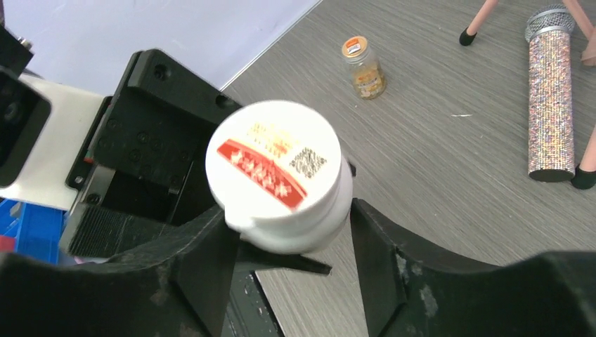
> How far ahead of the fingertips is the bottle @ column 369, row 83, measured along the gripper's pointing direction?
31.6 centimeters
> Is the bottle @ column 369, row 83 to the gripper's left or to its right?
right
